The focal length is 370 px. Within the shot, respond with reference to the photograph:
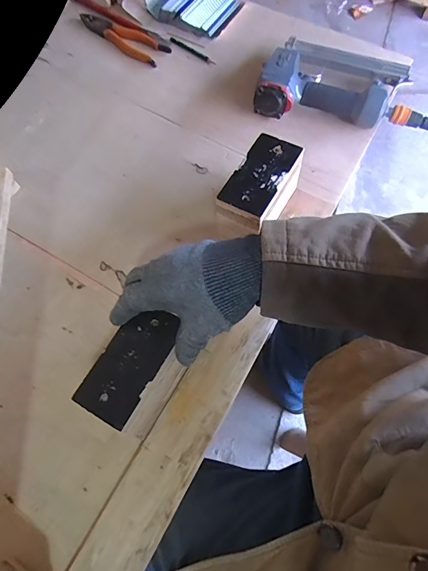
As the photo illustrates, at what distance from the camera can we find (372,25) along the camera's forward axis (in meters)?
1.490

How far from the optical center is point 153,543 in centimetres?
35.9

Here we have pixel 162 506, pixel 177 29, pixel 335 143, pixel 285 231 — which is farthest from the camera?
pixel 177 29

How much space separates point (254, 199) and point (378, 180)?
0.996m

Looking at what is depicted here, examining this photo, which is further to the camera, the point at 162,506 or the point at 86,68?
the point at 86,68

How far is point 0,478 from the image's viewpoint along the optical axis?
0.393 meters

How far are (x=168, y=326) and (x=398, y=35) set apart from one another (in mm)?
1712

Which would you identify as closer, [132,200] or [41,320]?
[41,320]

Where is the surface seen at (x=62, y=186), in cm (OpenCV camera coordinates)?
(-22.5, -14.7, 55.0)

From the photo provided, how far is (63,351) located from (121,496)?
6.98 inches

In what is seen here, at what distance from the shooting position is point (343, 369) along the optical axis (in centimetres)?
50.1

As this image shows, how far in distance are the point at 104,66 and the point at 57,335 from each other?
1.557 feet

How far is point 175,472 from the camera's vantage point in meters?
0.381

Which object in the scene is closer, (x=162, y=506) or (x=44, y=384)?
(x=162, y=506)

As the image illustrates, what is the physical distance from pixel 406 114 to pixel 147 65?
430 millimetres

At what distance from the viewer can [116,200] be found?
54.3 cm

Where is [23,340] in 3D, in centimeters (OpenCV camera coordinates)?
(-23.5, 6.8, 45.8)

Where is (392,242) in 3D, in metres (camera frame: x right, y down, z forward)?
(0.137, -0.033, 0.285)

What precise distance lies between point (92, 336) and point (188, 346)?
0.165 metres

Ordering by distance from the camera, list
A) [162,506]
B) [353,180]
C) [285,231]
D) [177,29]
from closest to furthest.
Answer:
[285,231] → [162,506] → [177,29] → [353,180]

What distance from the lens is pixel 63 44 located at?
664mm

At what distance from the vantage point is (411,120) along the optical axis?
56.8cm

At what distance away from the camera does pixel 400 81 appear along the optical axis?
1.937 feet
